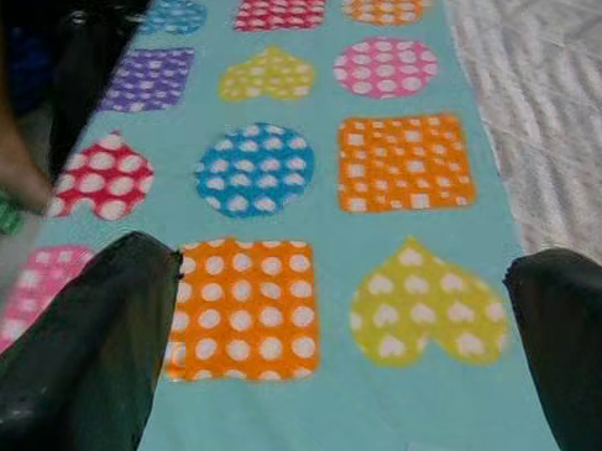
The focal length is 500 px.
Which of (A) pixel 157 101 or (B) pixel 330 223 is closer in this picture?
(B) pixel 330 223

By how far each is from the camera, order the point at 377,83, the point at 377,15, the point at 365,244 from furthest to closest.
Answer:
the point at 377,15 > the point at 377,83 > the point at 365,244

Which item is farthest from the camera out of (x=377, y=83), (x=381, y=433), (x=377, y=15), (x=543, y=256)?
(x=377, y=15)

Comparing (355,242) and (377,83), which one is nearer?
(355,242)

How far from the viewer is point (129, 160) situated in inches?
22.78

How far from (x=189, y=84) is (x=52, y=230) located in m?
0.264

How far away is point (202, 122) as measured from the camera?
611 mm

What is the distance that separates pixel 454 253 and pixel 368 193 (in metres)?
0.108

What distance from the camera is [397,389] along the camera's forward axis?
381 mm

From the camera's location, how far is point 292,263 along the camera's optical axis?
46.6 cm

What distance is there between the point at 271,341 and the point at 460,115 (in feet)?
1.119

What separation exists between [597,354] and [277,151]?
510 mm

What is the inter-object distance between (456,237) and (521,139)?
0.548 feet

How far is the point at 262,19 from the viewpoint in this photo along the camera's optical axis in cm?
75.3

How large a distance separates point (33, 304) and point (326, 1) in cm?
58.4

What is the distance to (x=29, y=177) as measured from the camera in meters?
1.033

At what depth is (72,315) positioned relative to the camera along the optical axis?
2.69 inches

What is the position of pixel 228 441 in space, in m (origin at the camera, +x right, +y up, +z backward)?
(-0.054, -0.159, -0.367)

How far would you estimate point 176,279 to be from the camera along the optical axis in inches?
4.07

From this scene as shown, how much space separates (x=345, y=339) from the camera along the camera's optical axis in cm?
41.3

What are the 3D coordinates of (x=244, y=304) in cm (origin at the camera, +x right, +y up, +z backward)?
(-5.0, -7.0, -44.3)

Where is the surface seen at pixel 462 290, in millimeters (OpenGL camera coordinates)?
(139, -56, -431)

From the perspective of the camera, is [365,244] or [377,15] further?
[377,15]
